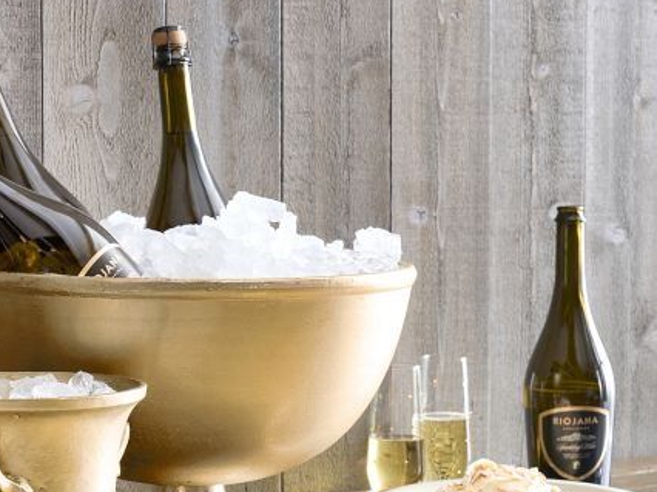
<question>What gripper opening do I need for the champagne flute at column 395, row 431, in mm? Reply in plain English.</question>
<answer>The champagne flute at column 395, row 431 measures 53mm across.</answer>
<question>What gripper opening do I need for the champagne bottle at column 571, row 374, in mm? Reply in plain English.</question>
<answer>The champagne bottle at column 571, row 374 measures 95mm across.</answer>
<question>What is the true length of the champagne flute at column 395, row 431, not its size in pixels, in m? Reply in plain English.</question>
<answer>A ruler laid along the champagne flute at column 395, row 431 would read about 0.140m.</answer>
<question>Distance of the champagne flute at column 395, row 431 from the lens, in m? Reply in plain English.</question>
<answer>The champagne flute at column 395, row 431 sits 2.567m from the camera.</answer>
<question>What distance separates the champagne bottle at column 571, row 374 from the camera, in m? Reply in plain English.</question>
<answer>The camera is separated from the champagne bottle at column 571, row 374 by 2.599m.</answer>
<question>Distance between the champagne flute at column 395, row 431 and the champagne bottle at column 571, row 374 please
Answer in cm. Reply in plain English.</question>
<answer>The champagne flute at column 395, row 431 and the champagne bottle at column 571, row 374 are 21.6cm apart.</answer>
